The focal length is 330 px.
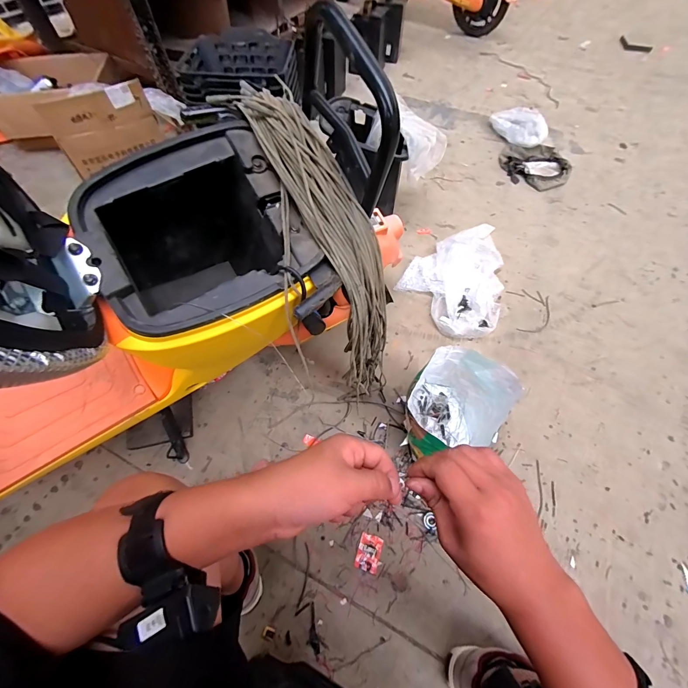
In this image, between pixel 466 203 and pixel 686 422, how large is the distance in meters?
1.007

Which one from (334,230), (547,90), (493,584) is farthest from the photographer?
(547,90)

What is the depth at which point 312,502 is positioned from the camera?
249 mm

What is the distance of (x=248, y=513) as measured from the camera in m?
0.248

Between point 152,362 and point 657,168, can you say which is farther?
point 657,168

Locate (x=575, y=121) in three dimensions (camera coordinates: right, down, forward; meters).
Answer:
(1.201, -1.156, 1.713)

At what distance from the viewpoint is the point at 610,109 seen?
1.742m

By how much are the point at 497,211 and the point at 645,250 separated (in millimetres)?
543

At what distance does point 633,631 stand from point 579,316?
2.647 ft

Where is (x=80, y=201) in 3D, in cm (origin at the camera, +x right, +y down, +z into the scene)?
(-33.2, -17.9, 41.4)

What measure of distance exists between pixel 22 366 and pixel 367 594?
0.753 m

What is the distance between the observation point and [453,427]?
874 mm

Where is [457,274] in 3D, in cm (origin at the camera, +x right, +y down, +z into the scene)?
(37.9, -23.1, 109.9)

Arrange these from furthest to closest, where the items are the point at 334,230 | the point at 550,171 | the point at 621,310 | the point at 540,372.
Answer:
the point at 550,171 → the point at 621,310 → the point at 540,372 → the point at 334,230

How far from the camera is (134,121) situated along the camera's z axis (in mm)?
1212

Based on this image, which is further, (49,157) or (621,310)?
(49,157)

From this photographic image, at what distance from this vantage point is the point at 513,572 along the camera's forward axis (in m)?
0.238

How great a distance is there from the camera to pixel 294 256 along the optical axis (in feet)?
1.454

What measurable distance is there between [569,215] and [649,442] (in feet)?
2.992

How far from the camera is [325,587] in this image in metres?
0.710

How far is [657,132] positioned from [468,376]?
72.67 inches

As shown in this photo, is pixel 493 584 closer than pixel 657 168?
Yes

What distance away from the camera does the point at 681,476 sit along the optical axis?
83.8cm
